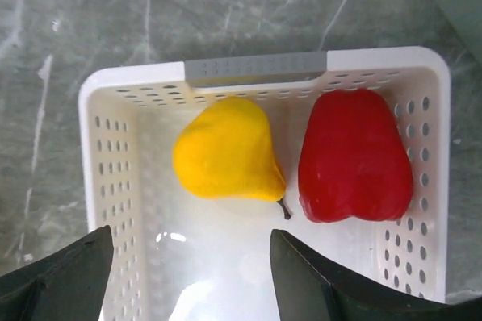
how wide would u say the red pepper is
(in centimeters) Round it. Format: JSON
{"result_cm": 6}
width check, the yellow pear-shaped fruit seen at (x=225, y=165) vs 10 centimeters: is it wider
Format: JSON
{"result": false}
